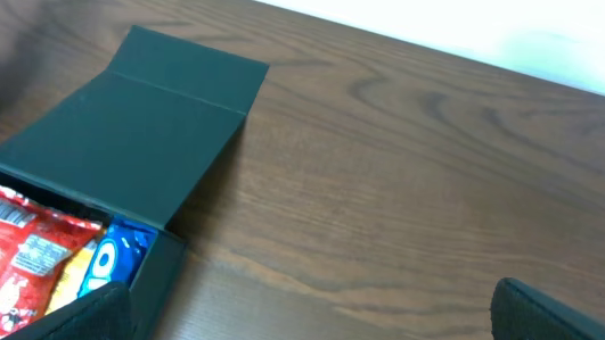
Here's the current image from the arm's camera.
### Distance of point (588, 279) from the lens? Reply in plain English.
The z-distance from the camera to point (588, 279) is 15.3 inches.

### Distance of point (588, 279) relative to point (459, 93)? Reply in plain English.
The estimated distance from point (588, 279) to point (459, 93) is 9.9 inches.

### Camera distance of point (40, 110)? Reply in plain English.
From the lens, point (40, 110) is about 18.3 inches away.

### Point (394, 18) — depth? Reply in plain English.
The picture puts point (394, 18) at a depth of 19.1 inches.

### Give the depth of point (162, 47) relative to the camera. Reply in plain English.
From the lens, point (162, 47) is about 19.4 inches away.

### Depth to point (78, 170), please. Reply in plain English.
By my estimate, point (78, 170) is 14.4 inches from the camera.

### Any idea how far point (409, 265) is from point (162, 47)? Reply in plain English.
Measured point to point, point (409, 265) and point (162, 47) are 16.3 inches apart.

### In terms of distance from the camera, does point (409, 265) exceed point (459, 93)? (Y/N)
N.

